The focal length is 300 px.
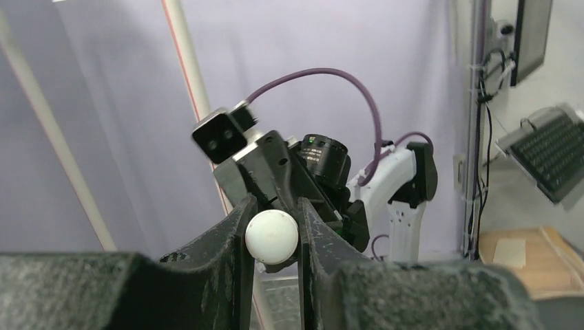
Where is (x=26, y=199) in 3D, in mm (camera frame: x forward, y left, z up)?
(634, 571, -69)

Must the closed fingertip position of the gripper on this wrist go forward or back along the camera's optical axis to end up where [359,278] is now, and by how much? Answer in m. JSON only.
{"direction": "back", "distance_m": 0.117}

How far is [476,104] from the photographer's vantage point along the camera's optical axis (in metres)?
0.726

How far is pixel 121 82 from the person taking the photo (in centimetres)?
81.8

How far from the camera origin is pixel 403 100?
82.0 centimetres

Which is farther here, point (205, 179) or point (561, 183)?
point (205, 179)

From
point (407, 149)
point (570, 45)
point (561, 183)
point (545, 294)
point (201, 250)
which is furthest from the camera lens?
point (570, 45)

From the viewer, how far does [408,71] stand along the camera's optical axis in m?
0.797

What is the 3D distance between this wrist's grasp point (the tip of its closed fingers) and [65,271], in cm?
11.8

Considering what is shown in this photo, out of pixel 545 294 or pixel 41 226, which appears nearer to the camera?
pixel 41 226

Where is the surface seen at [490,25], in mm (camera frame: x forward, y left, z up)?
(664, -451, 321)

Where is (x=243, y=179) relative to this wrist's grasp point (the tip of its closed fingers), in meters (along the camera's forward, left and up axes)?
(0.097, 0.033, 0.007)

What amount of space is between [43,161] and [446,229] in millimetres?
1104

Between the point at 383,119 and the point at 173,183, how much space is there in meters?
0.652

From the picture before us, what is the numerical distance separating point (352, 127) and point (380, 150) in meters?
0.324

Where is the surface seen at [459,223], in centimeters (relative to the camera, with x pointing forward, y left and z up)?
(88.8, -50.5, -17.1)

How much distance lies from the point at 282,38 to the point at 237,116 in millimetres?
570

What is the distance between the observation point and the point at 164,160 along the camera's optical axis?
0.888 m

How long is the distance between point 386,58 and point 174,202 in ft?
2.469

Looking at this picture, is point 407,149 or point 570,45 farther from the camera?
point 570,45

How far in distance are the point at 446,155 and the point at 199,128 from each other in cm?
79.8

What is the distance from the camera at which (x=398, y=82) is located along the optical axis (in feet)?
2.644

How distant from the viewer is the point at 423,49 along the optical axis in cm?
78.0

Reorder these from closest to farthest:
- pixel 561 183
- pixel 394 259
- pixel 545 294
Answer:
1. pixel 394 259
2. pixel 561 183
3. pixel 545 294

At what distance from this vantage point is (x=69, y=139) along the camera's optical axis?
0.753 m

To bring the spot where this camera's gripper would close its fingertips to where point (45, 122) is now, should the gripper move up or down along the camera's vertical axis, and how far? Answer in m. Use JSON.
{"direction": "up", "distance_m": 0.102}

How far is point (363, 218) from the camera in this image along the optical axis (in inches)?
14.92
